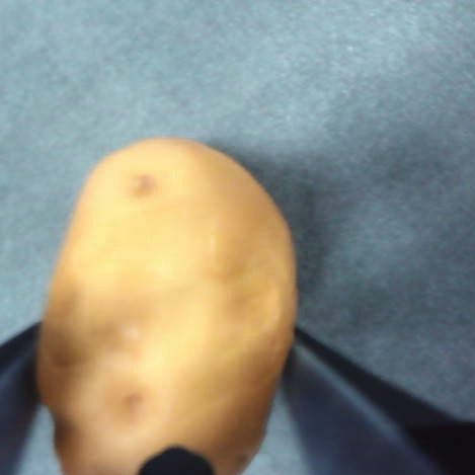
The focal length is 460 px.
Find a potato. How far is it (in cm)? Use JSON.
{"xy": [173, 263], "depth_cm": 8.6}
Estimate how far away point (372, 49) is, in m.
0.136
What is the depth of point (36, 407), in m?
0.112
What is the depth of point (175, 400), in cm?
8.0
